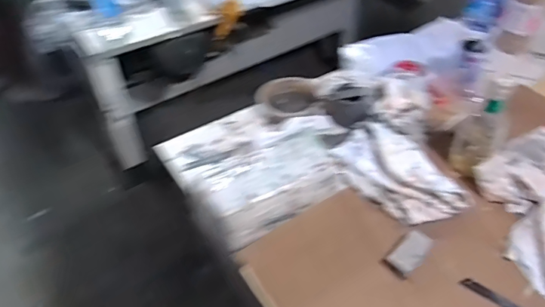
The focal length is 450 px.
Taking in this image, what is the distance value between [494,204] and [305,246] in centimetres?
33.1

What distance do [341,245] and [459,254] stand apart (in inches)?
7.27

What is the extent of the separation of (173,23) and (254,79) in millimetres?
902

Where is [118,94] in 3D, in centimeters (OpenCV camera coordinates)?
(-40.9, -16.6, 129.8)

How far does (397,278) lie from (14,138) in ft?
6.788

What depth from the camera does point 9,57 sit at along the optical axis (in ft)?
7.638

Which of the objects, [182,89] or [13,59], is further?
[13,59]

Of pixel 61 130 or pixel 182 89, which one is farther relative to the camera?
pixel 61 130

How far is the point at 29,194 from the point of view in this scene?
7.356 ft

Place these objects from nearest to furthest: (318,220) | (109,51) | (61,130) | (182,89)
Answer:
1. (318,220)
2. (109,51)
3. (182,89)
4. (61,130)

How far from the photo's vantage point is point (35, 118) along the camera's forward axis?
219.4cm

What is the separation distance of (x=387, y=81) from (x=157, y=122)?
130.3 centimetres

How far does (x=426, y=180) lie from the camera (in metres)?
0.750

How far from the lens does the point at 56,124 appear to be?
7.124 ft

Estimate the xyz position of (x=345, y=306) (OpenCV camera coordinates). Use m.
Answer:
(0.120, 0.240, 0.734)

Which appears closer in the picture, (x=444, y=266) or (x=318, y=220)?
(x=444, y=266)

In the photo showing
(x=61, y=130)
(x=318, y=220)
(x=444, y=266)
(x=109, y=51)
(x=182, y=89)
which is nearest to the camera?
(x=444, y=266)

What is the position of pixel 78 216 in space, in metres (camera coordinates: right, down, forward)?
(-0.872, 0.275, 2.280)

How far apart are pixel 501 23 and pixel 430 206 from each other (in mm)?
682

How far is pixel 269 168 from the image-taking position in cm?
70.5

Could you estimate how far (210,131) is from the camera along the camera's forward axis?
36.84 inches

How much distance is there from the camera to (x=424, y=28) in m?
1.223

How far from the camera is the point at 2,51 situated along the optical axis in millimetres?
2331
